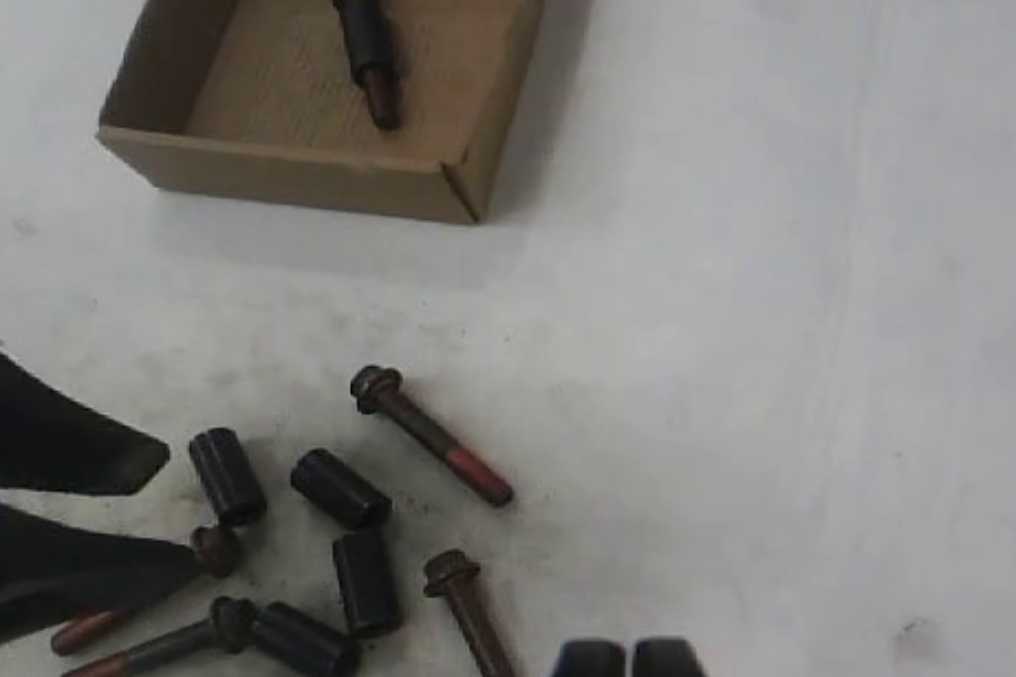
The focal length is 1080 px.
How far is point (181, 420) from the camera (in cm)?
42.4
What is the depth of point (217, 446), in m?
0.399
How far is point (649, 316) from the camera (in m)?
0.405
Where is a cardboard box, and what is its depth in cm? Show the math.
Location: (236, 100)
Opposite edges: (130, 38), (520, 80)
Span in pixels = sqrt((520 - 130)^2 + (80 - 38)^2) = 392 px
Physical span ≈ 16.5 cm
Depth = focal length * physical span / span in pixels = 1080 * 16.5 / 392 = 45.5 cm
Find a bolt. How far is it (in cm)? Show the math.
Location: (377, 393)
Opposite edges: (358, 376), (510, 486)
Span in pixels = sqrt((510 - 358)^2 + (486 - 376)^2) = 188 px
Physical span ≈ 7.0 cm
Depth = focal length * physical span / span in pixels = 1080 * 7.0 / 188 = 40.2 cm
